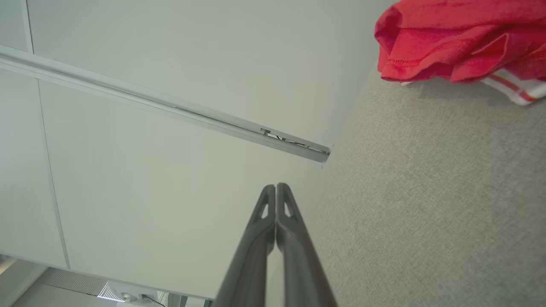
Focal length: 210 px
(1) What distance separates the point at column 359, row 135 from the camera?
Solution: Looks like 0.332 meters.
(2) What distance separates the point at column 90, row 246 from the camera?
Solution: Looks like 0.979 meters.
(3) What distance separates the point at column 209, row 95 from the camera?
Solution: Looks like 0.685 meters.
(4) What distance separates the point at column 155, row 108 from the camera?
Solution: Looks like 0.706 meters.
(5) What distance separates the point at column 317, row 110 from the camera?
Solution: Looks like 0.708 meters.
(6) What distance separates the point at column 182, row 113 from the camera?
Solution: Looks like 0.714 meters.
